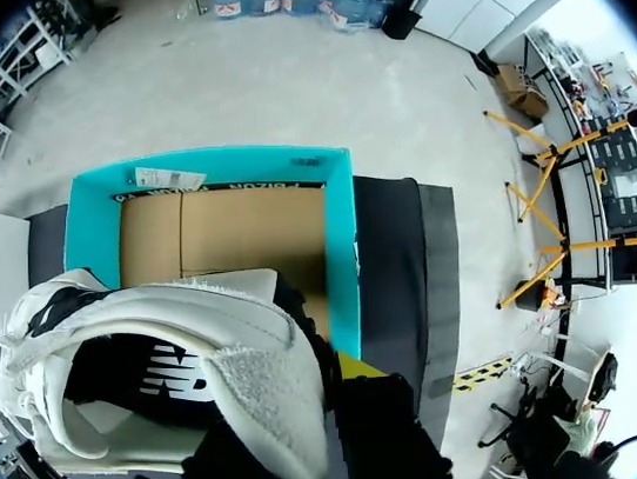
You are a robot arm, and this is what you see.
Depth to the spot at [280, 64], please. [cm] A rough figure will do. 131 cm from the camera.
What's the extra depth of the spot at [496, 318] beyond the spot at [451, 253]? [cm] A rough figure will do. It's 89 cm farther away.
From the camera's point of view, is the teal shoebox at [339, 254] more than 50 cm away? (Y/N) N
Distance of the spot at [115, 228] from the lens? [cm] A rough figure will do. Estimated at 34 cm.
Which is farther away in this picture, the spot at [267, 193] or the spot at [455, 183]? The spot at [455, 183] is farther.
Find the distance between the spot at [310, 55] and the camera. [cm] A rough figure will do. It's 135 cm away.
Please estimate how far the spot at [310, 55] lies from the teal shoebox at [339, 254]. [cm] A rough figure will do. approx 164 cm
